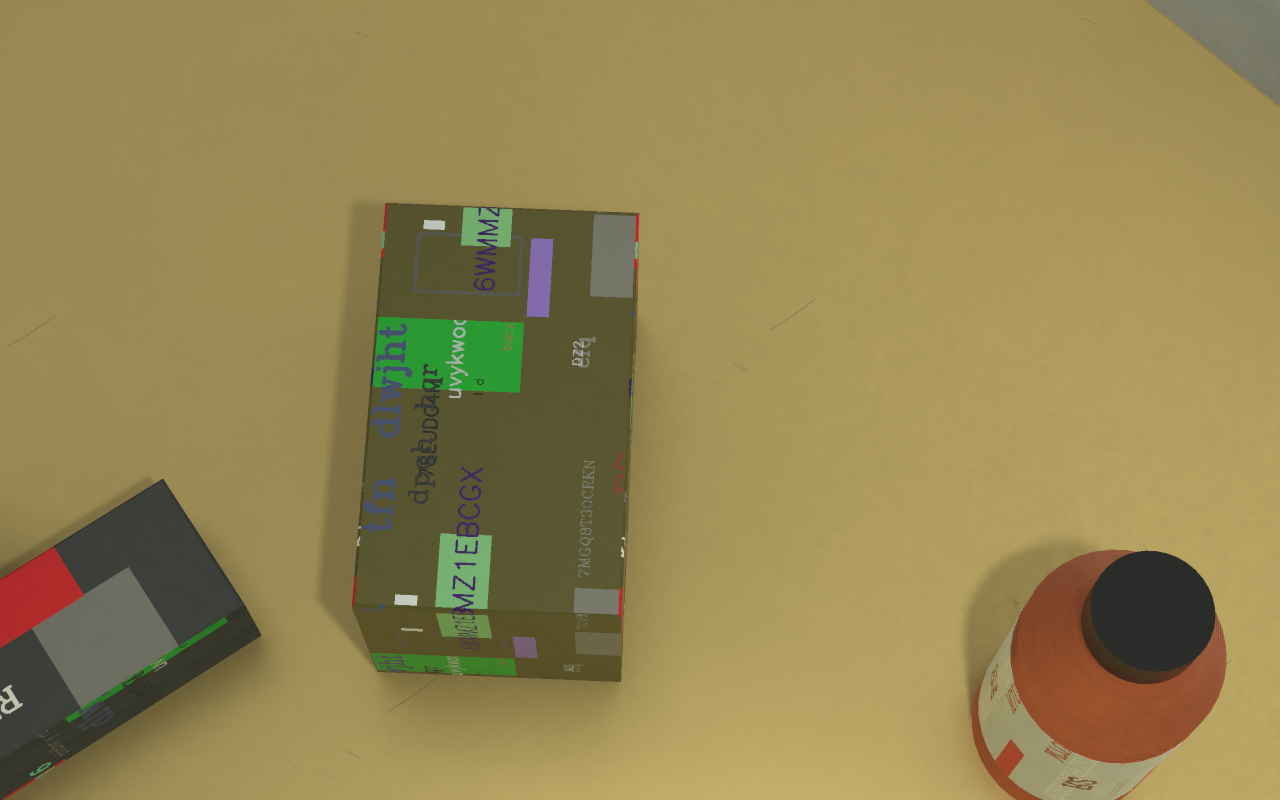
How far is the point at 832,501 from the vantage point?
0.730 meters

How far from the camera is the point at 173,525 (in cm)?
68.8

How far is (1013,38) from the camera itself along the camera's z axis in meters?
0.783

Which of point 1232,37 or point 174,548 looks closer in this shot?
point 174,548

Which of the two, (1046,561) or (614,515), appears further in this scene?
(1046,561)

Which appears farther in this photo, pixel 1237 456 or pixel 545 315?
pixel 1237 456

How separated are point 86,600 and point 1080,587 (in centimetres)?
27.2

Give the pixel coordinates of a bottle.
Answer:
(1100, 677)

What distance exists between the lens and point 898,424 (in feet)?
2.423

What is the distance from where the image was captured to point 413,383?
2.177 ft

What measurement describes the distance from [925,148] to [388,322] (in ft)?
0.643

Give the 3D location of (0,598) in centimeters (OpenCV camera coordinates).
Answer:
(-17.7, 5.5, 68.1)

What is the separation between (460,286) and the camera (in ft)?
2.208

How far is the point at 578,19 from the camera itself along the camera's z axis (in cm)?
78.4

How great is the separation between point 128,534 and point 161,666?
0.125 ft

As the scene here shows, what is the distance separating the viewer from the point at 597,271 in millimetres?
675

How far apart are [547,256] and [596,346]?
3.0 cm

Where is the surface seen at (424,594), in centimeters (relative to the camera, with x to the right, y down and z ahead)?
(-5.6, 5.1, 64.3)
